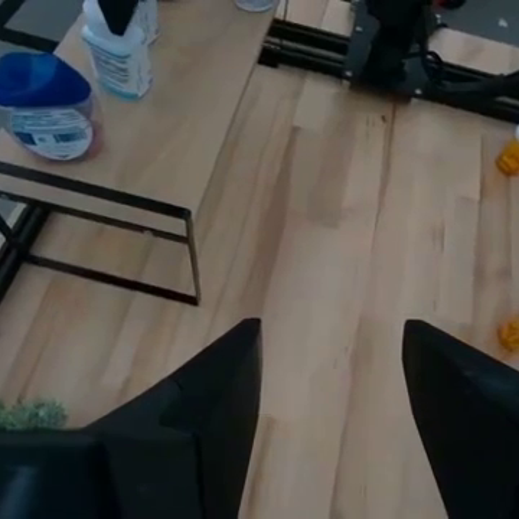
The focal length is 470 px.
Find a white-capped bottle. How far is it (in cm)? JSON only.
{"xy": [118, 51], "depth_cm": 40.7}
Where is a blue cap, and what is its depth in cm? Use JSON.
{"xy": [36, 81], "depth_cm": 33.9}
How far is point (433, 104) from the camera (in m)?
0.726
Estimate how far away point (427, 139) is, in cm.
69.0
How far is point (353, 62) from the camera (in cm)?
70.4
